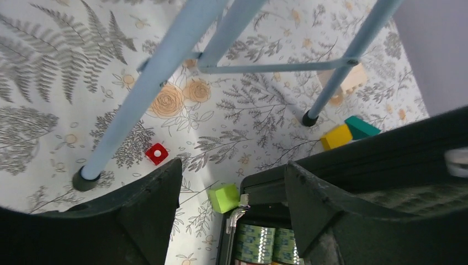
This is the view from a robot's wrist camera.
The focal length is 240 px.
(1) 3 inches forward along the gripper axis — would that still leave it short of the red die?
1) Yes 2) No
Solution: 2
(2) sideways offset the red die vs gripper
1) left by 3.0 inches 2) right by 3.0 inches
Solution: 1
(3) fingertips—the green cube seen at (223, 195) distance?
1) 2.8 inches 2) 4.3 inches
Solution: 2
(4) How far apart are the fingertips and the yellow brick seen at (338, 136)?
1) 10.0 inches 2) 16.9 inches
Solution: 1
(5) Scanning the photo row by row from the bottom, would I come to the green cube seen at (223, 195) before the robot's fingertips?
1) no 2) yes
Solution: 2
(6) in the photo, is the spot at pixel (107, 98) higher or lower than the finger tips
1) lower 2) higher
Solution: 2
